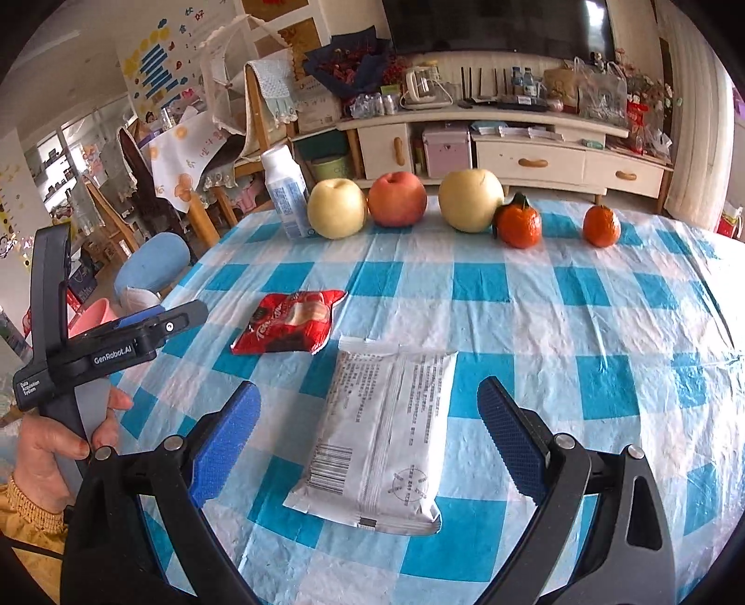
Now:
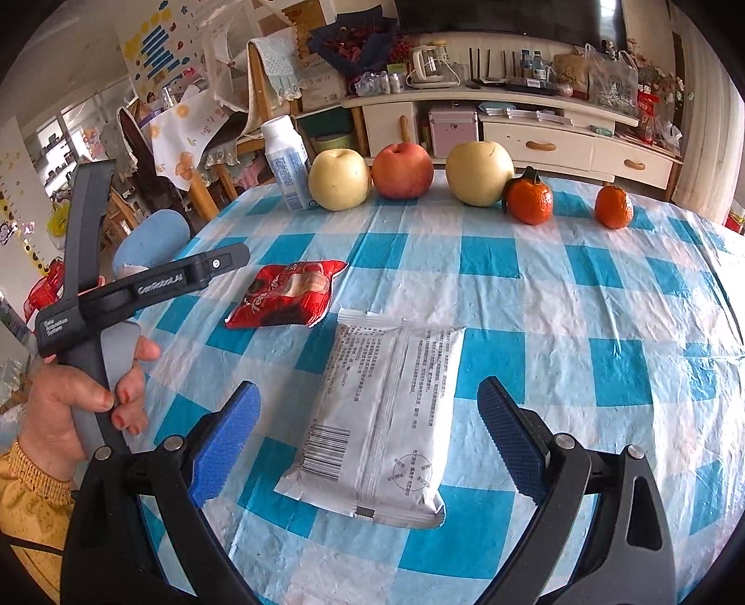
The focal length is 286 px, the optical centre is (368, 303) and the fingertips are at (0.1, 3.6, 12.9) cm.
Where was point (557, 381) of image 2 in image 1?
[544, 398]
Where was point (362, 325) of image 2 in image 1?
[361, 351]
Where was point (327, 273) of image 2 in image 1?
[327, 303]
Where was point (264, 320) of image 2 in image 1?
[269, 347]
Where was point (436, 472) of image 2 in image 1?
[432, 484]
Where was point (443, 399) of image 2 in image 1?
[437, 419]
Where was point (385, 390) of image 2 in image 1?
[384, 411]
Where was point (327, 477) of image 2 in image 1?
[332, 491]
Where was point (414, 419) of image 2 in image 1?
[411, 437]
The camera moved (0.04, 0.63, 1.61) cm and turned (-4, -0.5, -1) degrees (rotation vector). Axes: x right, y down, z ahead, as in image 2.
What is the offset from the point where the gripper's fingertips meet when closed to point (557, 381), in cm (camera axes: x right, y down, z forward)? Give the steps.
Match in image 1: (544, 398)
Lens distortion: too large to triangulate
Depth ≈ 15.8 cm
Right of the camera ≈ 12.8 cm
Down from the camera ≈ 5.3 cm
From the fingertips = (right, down, depth) - fingertips = (12.8, 5.3, 15.8) - (0.1, 3.6, 12.9) = (12.7, 1.7, 2.9) cm
Between the fingers? no
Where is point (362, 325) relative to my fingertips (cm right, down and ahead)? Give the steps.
Match in image 1: (361, 351)
Lens distortion: small
Without the rotation = (361, 351) rotated by (4, 0.5, 1) degrees = (363, 331)
Shift in y = 331 - 325 = 6 px, too small to triangulate
Depth ≈ 20.9 cm
Right of the camera = (x - centre x) * depth / focal length = (362 - 368) * 20.9 / 286 = -0.4 cm
Down from the camera = (y - centre y) * depth / focal length = (325 - 303) * 20.9 / 286 = 1.6 cm
From the fingertips = (right, down, depth) - fingertips = (-0.4, 1.6, 20.9) - (0.1, 3.6, 12.9) = (-0.5, -2.0, 8.0) cm
Between the fingers? no
